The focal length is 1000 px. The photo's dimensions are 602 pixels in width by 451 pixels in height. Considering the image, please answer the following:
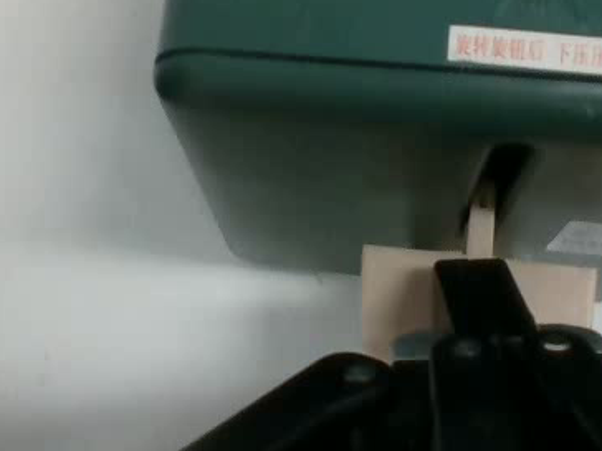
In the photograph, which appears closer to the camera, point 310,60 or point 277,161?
point 310,60

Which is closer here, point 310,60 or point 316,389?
point 316,389

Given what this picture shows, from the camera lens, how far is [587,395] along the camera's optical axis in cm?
13.2

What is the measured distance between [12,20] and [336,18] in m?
0.21

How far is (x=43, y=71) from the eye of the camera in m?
0.34

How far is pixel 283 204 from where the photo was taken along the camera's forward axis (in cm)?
22.8

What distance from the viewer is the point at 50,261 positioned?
0.32 m

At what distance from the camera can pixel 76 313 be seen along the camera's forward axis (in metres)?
0.32

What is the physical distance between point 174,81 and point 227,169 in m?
0.04

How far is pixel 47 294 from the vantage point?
1.043ft

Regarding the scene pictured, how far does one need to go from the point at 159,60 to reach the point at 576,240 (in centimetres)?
10.9

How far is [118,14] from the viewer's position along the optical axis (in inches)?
13.39

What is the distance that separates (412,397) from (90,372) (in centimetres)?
18.4

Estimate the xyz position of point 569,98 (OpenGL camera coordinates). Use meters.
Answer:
(0.043, 0.021, -0.160)

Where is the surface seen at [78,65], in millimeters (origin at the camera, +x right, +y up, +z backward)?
(-75, 54, -336)

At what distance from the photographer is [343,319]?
31.3 centimetres

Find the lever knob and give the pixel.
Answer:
(401, 293)
